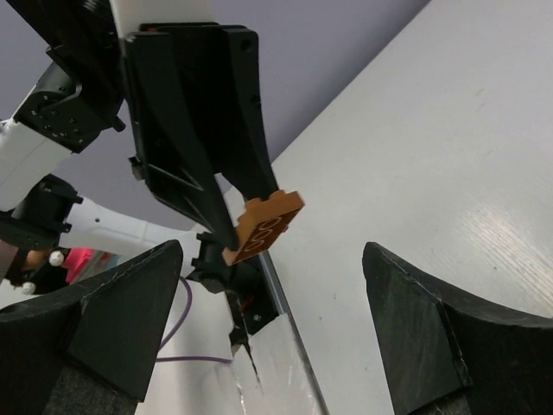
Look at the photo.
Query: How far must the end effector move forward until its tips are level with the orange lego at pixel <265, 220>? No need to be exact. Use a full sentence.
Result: The fingertips would come level with the orange lego at pixel <265, 220> after a forward move of 0.02 metres.
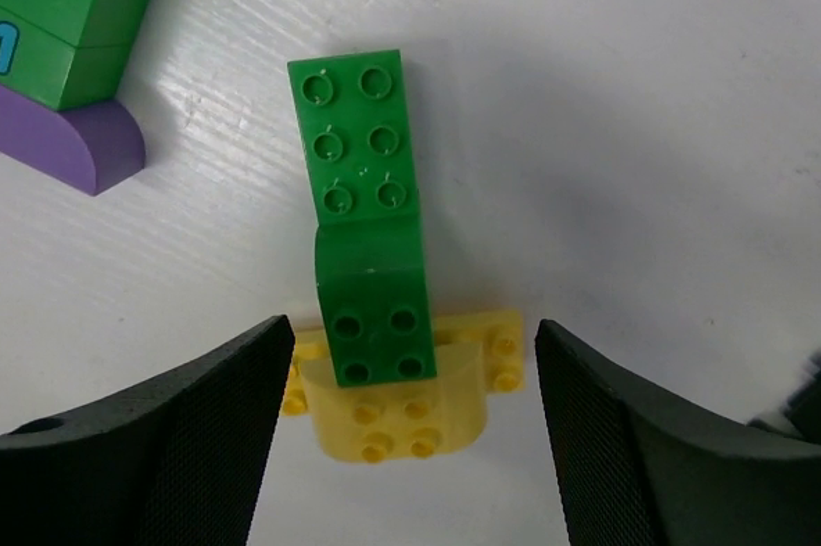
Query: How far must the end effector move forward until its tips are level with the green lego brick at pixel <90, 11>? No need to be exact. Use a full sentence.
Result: The fingertips would come level with the green lego brick at pixel <90, 11> after a forward move of 0.06 metres.
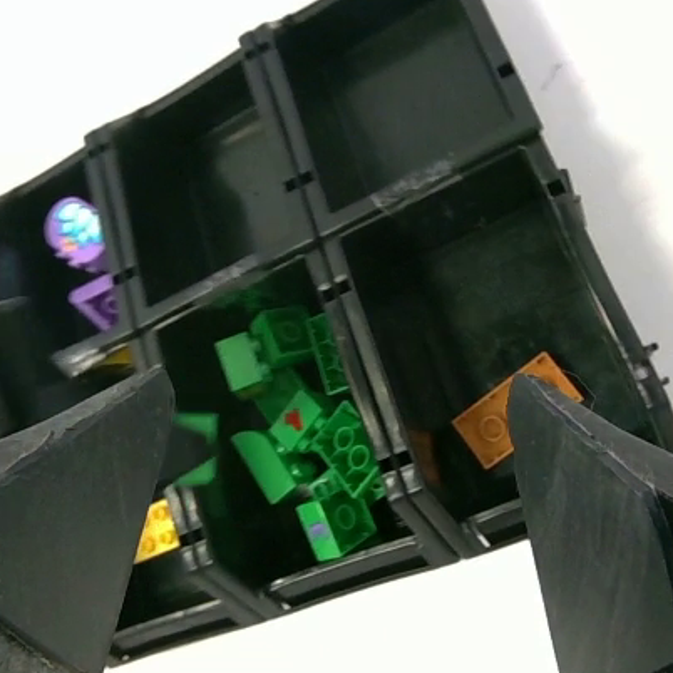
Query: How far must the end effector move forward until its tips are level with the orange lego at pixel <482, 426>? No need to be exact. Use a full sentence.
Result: The fingertips would come level with the orange lego at pixel <482, 426> after a forward move of 0.09 metres.
